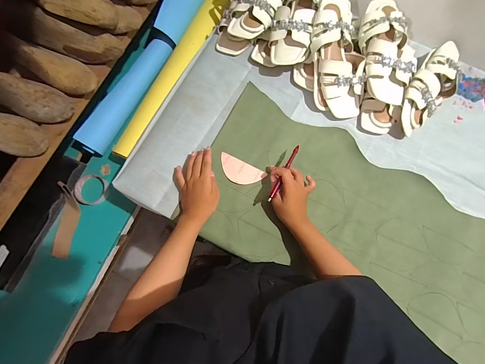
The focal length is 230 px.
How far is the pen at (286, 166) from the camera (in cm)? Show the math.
Edge pixels: (299, 145), (268, 201)
Real size across the view: about 13.0 cm
Apparent size = sqrt((299 - 268)^2 + (201 - 145)^2) = 64 px
Distance = focal length * real size / apparent size = 230 * 13.0 / 64 = 46.7 cm
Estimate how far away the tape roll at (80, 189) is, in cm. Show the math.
Edge pixels: (73, 189), (108, 189)
Real size across the view: about 9.5 cm
Apparent size = 108 - 73 = 35 px
Distance = focal length * real size / apparent size = 230 * 9.5 / 35 = 62.4 cm
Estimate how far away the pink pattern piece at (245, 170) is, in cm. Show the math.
Edge pixels: (221, 154), (266, 176)
Real size across the view: about 11.3 cm
Apparent size = sqrt((266 - 221)^2 + (176 - 154)^2) = 50 px
Distance = focal length * real size / apparent size = 230 * 11.3 / 50 = 52.0 cm
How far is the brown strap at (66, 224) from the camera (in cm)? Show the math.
Edge pixels: (66, 185), (59, 258)
Real size across the view: about 19.6 cm
Apparent size = sqrt((66 - 59)^2 + (258 - 185)^2) = 73 px
Distance = focal length * real size / apparent size = 230 * 19.6 / 73 = 61.8 cm
